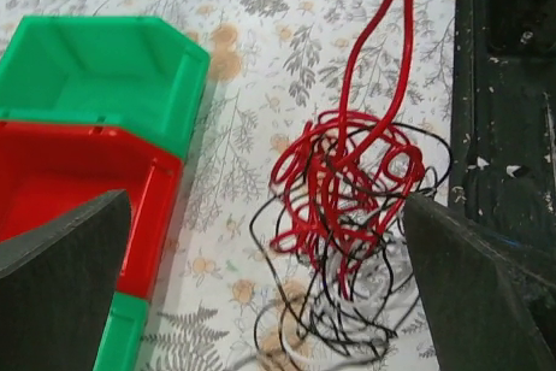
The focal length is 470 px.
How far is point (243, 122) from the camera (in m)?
0.462
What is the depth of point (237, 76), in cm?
49.1
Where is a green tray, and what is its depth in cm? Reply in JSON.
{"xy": [131, 74], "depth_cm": 50.2}
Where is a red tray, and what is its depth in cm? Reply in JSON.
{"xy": [13, 176], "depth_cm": 44.2}
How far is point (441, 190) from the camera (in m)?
0.404
